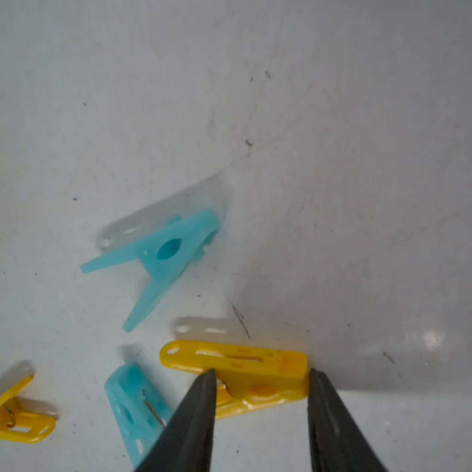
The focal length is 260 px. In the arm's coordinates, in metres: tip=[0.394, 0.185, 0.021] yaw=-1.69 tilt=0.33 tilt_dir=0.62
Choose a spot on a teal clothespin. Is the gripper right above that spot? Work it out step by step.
Teal clothespin: pixel (142, 412)
Where the gripper would land: (265, 386)
Gap right in the image ≈ -0.052 m
Gap up in the image ≈ -0.020 m
Image right, in the arm's axes = (cos(yaw), sin(yaw)) = (cos(-1.69), sin(-1.69)) = (-0.119, -0.993)
Image up, in the arm's axes = (-sin(yaw), cos(yaw)) = (0.993, -0.119)
Move = gap right · image right + gap up · image up = -0.052 · (-0.119, -0.993) + (-0.020) · (0.993, -0.119) = (-0.014, 0.054) m
New position = tip + move = (0.394, 0.185) + (-0.014, 0.054) = (0.380, 0.239) m
Distance to move = √((-0.014)² + 0.054²) = 0.056 m
Lined up (within 0.02 m)? 0.056 ≥ 0.02, so no
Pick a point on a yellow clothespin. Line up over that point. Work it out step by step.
Yellow clothespin: pixel (262, 377)
Where the gripper would land: (265, 386)
Gap right in the image ≈ -0.001 m
Gap up in the image ≈ 0.007 m
Image right, in the arm's axes = (cos(yaw), sin(yaw)) = (cos(-1.69), sin(-1.69)) = (-0.119, -0.993)
Image up, in the arm's axes = (-sin(yaw), cos(yaw)) = (0.993, -0.119)
Move = gap right · image right + gap up · image up = -0.001 · (-0.119, -0.993) + 0.007 · (0.993, -0.119) = (0.007, 0.000) m
New position = tip + move = (0.394, 0.185) + (0.007, 0.000) = (0.401, 0.185) m
Distance to move = √(0.007² + 0.000²) = 0.007 m
Lined up to begin with (within 0.02 m)? 0.007 < 0.02, so yes
